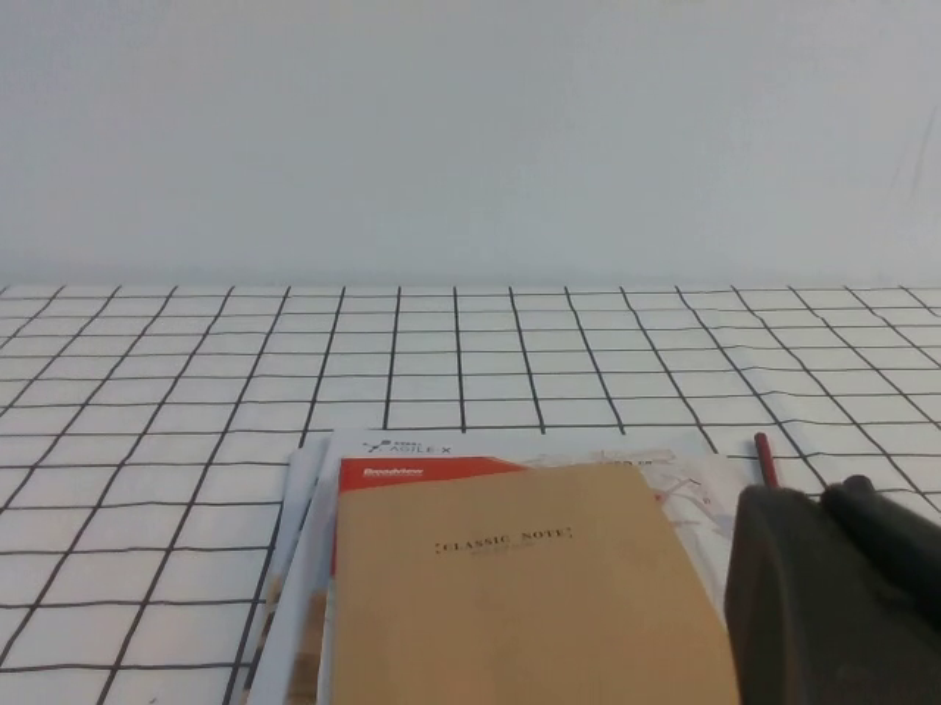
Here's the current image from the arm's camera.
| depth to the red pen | 50.0 cm |
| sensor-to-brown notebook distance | 35.1 cm |
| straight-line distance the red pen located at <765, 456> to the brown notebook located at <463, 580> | 22.7 cm |
